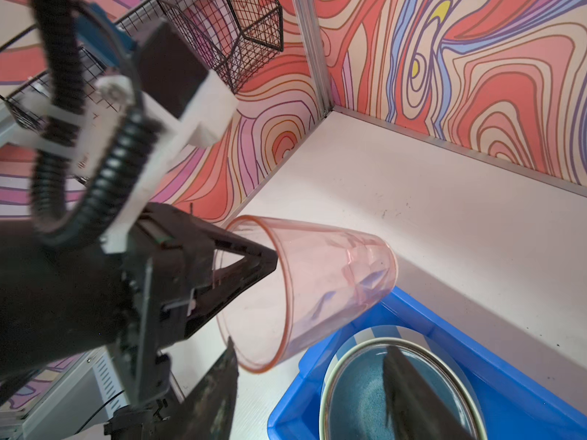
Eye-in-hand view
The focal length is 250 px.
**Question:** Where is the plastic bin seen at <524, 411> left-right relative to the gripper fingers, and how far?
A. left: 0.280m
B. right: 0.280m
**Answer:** B. right: 0.280m

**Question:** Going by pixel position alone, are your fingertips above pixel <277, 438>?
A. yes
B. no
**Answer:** A. yes

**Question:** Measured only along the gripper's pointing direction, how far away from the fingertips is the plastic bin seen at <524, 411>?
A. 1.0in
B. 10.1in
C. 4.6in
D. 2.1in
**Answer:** C. 4.6in

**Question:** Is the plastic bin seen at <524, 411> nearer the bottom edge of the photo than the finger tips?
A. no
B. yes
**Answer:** B. yes

